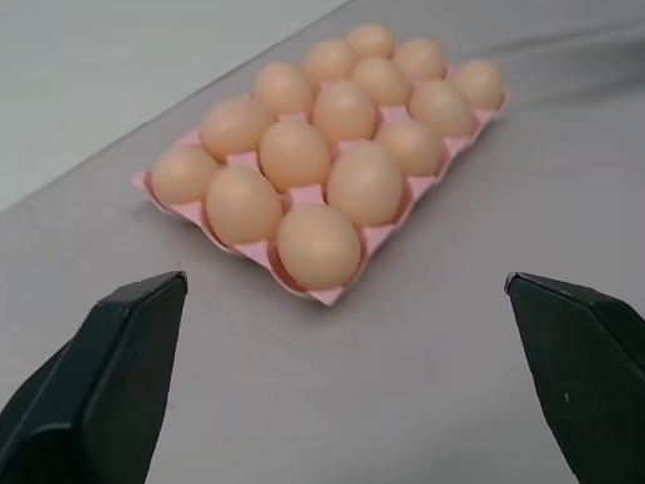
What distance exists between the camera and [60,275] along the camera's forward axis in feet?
0.788

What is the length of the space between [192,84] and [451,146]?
0.193m

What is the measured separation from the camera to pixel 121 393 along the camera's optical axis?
66 mm

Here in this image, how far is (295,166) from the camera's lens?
25.7cm

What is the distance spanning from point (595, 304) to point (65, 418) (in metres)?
0.078

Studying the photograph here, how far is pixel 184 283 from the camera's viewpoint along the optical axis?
10.3 cm

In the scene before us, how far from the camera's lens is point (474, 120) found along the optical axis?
313 mm

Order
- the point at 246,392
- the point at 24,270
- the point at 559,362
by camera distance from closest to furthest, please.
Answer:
the point at 559,362 < the point at 246,392 < the point at 24,270

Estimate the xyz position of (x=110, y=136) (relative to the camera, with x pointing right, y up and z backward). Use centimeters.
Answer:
(-13.7, 6.8, -31.4)

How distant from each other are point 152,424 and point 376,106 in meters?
0.254

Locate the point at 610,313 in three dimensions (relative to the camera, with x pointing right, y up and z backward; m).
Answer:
(0.045, -0.011, -0.077)

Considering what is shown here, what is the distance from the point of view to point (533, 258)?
0.270 meters

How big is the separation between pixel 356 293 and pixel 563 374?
16.4cm

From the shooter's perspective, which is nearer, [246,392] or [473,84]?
[246,392]

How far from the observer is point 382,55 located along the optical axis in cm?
34.6

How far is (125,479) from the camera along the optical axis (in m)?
0.067

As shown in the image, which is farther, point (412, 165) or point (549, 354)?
point (412, 165)

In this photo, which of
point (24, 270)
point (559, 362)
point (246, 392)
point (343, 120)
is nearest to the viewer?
point (559, 362)

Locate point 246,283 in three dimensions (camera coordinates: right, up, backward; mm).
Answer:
(-39, -21, -247)

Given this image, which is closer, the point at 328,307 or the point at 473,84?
the point at 328,307

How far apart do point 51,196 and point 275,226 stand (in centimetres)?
13.8

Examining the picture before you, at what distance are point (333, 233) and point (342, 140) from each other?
0.069m

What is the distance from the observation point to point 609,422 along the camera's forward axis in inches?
2.86
